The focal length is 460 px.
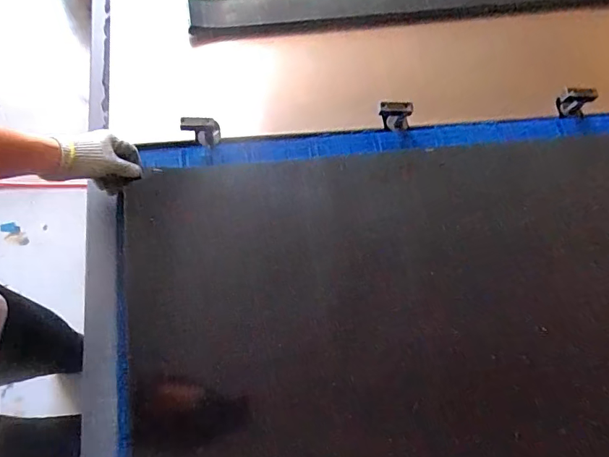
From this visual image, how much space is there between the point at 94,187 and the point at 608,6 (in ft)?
3.082

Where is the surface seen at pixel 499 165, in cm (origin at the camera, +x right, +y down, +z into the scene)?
(29.6, -9.7, 75.2)

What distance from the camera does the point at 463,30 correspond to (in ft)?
2.836

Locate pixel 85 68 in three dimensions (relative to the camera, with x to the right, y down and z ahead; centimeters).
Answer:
(-72.2, -52.8, 144.1)

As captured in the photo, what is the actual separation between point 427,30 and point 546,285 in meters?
0.480

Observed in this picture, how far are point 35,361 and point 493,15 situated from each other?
103.8cm

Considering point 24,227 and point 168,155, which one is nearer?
point 168,155

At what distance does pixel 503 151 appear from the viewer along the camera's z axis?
0.758 meters

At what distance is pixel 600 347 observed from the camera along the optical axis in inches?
29.79

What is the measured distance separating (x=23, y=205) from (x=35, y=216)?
48mm

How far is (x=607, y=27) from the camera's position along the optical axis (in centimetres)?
88.8

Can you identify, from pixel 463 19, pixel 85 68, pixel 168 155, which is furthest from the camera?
pixel 85 68

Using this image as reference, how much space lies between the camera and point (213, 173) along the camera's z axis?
695 mm

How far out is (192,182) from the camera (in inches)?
27.34

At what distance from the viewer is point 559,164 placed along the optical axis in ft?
2.476

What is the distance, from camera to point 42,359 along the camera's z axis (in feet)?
2.640

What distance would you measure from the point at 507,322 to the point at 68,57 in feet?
4.766

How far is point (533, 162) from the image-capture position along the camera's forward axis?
2.475 ft

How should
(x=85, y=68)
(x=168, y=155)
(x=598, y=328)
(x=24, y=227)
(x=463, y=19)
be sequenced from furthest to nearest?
(x=85, y=68)
(x=24, y=227)
(x=463, y=19)
(x=598, y=328)
(x=168, y=155)

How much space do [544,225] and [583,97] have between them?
0.207 metres

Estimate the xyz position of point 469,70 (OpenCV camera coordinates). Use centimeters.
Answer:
(29.3, -28.5, 87.2)

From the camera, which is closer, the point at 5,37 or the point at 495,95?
the point at 495,95

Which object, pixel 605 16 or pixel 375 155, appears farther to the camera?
pixel 605 16
